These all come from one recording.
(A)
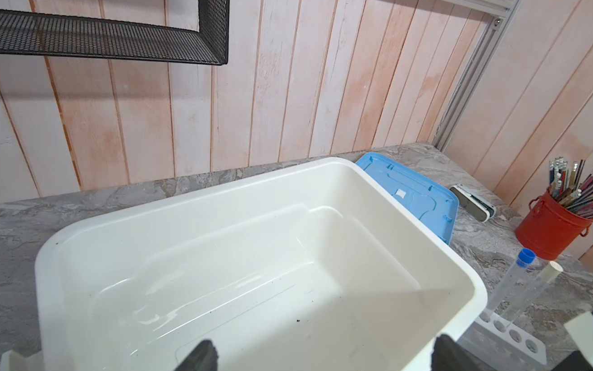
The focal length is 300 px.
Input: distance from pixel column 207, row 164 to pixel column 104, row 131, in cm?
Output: approximately 17 centimeters
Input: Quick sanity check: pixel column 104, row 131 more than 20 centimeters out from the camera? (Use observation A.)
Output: yes
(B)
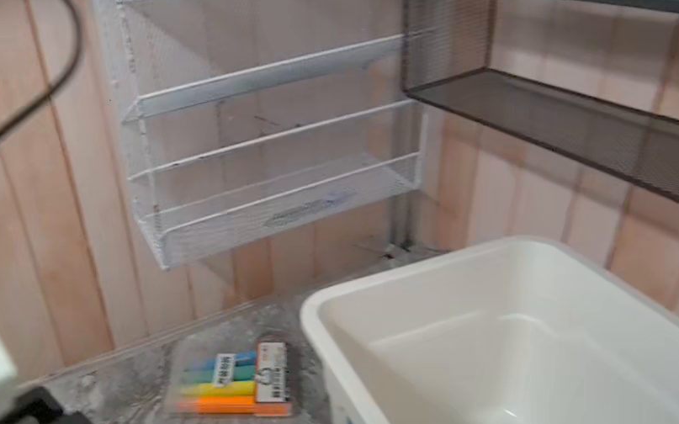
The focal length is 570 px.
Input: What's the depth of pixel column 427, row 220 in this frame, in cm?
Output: approximately 87 centimeters
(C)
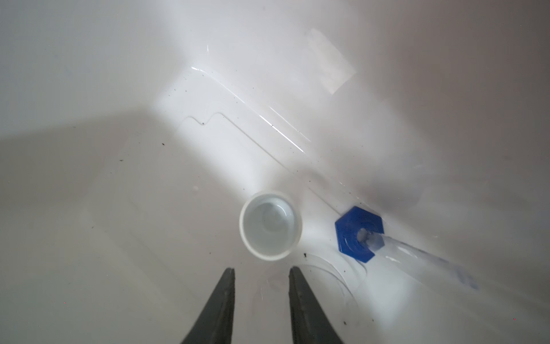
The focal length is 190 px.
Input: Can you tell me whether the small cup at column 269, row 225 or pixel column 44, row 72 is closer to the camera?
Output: pixel column 44, row 72
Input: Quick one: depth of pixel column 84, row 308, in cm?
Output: approximately 19 centimeters
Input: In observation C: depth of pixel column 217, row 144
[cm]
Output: approximately 18 centimeters
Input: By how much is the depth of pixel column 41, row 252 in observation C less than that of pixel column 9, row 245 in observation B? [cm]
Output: 39 centimeters
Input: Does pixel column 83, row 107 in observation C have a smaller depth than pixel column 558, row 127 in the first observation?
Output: yes
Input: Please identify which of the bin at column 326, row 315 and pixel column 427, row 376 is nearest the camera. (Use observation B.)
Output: the bin at column 326, row 315
